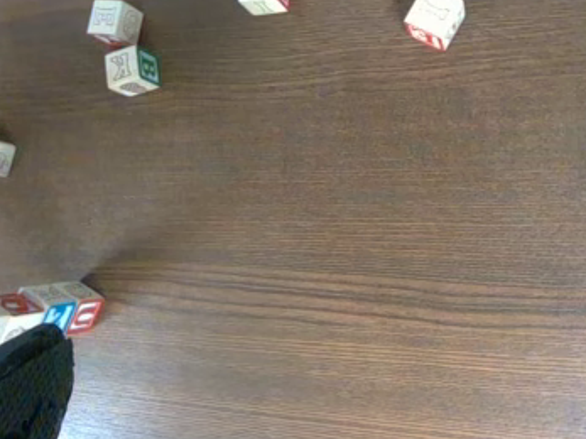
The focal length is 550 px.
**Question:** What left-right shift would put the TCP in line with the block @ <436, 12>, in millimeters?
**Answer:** Approximately 69 millimeters to the right.

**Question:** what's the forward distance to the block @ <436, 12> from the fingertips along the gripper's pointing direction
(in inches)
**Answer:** Estimated 12.4 inches.

